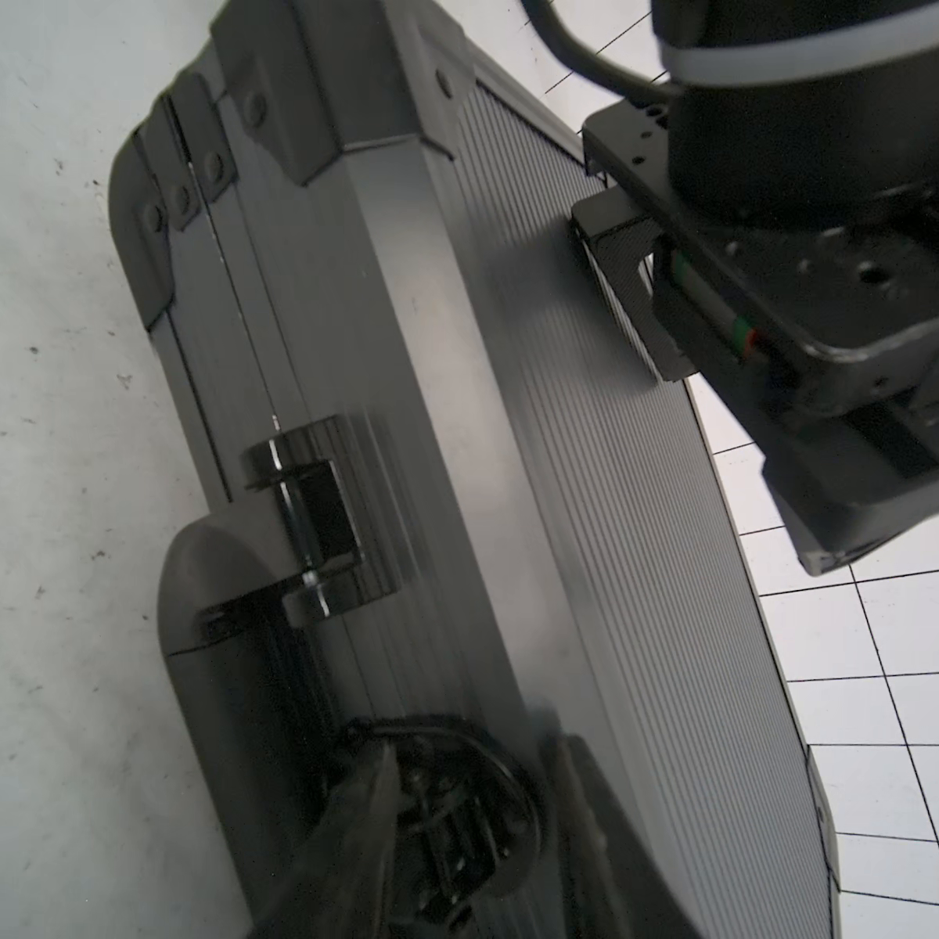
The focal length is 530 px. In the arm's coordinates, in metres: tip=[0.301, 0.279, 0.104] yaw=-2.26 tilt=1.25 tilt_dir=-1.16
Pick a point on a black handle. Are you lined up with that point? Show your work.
Black handle: pixel (230, 692)
Where the gripper would land, going straight down: (506, 773)
Gap right in the image ≈ -0.023 m
Gap up in the image ≈ 0.014 m
Image right, in the arm's axes = (cos(yaw), sin(yaw)) = (cos(-2.26), sin(-2.26)) = (-0.636, -0.772)
Image up, in the arm's axes = (-sin(yaw), cos(yaw)) = (0.772, -0.636)
Move = gap right * image right + gap up * image up = -0.023 * (-0.636, -0.772) + 0.014 * (0.772, -0.636) = (0.025, 0.009) m
New position = tip + move = (0.301, 0.279) + (0.025, 0.009) = (0.326, 0.288) m
Length of the move = sqrt(0.025^2 + 0.009^2) = 0.027 m
Lined up (within 0.02 m)? 0.027 >= 0.02, so no
